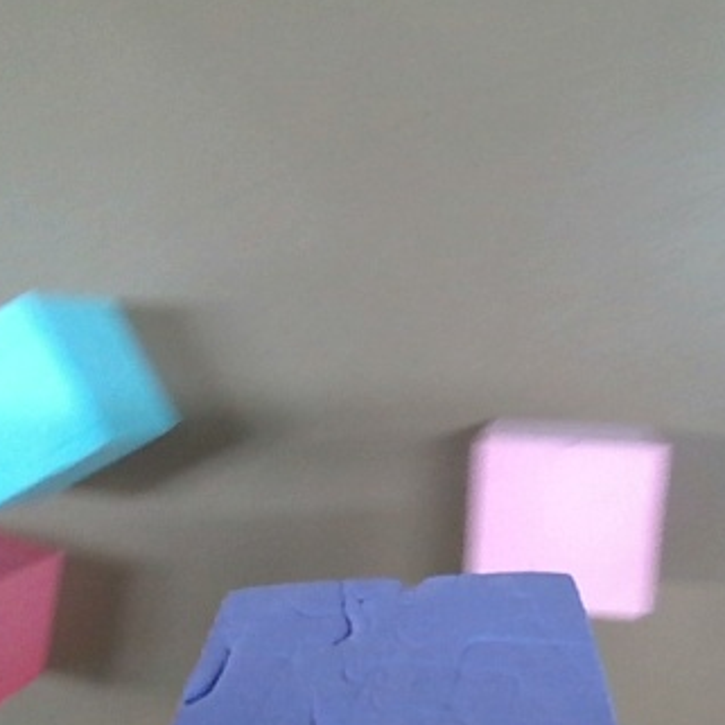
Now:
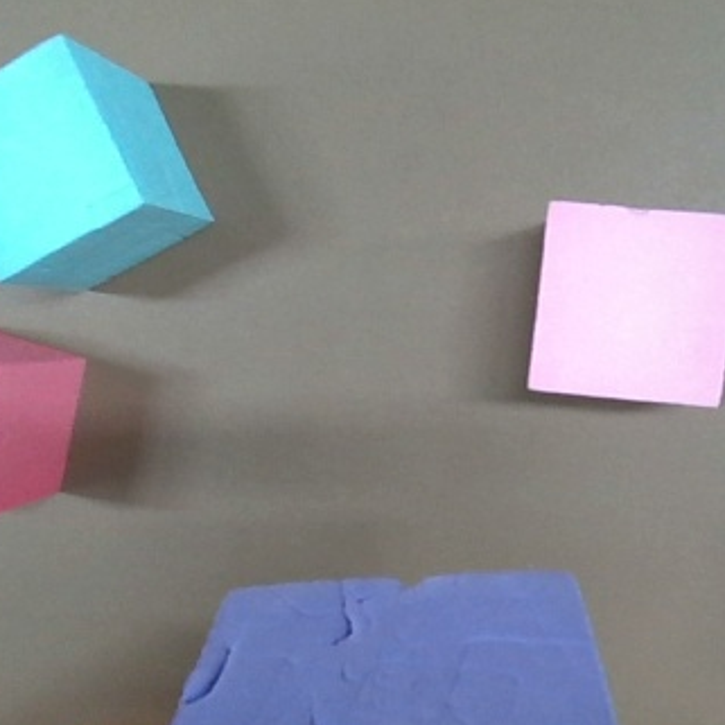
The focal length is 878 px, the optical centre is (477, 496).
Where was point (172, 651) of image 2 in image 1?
out of view
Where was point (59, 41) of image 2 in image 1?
[29, 296]
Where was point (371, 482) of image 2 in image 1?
hidden
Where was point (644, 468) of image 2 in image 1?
hidden
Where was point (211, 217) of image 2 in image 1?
[174, 421]
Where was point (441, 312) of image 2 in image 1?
[392, 503]
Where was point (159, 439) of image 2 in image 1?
[133, 623]
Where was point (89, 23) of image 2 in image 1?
[56, 249]
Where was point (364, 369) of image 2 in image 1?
[323, 555]
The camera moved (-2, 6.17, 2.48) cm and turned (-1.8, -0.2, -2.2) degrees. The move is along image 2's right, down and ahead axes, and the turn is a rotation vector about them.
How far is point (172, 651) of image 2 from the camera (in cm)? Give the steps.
Match in image 1: out of view, so can't triangulate
Estimated depth ≈ 38.2 cm
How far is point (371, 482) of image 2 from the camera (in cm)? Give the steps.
Match in image 1: hidden, so can't triangulate
Estimated depth ≈ 35.8 cm
